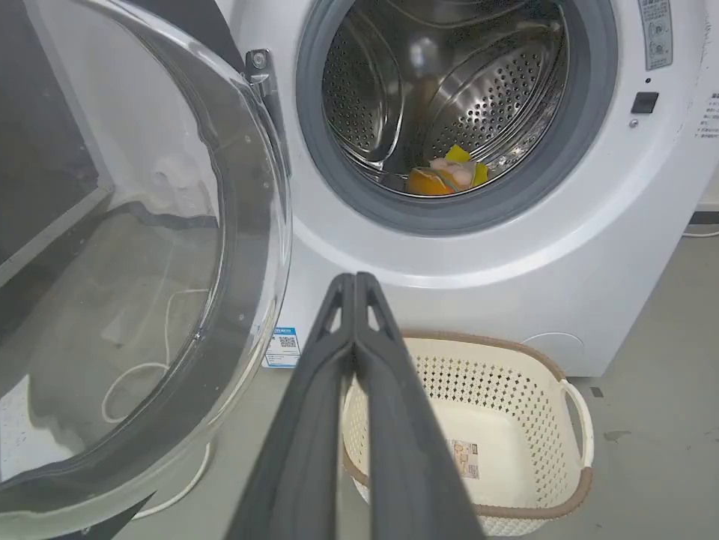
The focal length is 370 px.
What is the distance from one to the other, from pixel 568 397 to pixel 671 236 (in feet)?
1.081

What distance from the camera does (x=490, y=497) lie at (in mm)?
523

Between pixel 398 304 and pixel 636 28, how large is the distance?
42.3 cm

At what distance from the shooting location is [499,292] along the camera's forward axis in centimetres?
53.2

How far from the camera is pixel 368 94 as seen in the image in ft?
2.453

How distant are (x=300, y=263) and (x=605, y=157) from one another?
40.8 cm

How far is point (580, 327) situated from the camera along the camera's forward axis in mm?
562

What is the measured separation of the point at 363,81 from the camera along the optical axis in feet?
2.406

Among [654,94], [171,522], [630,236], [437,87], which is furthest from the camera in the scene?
[437,87]

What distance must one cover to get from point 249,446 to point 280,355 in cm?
15.4

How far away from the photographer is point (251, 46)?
379 millimetres

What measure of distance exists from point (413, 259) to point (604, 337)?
33.6 centimetres

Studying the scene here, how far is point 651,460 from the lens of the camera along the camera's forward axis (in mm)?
552

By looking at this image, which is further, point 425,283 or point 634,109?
point 425,283

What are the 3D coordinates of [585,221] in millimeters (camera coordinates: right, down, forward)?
(292, -62, 467)

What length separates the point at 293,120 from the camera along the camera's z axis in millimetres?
422

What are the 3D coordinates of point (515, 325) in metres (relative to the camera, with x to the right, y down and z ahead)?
(0.243, 0.088, 0.571)

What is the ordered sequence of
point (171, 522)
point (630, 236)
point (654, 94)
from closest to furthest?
point (654, 94), point (630, 236), point (171, 522)

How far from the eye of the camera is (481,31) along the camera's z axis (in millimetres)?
666

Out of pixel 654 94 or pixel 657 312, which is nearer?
pixel 654 94

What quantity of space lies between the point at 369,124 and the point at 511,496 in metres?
0.722

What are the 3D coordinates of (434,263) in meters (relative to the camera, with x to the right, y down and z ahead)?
(0.108, -0.009, 0.531)

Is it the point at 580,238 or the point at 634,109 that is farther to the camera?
the point at 580,238
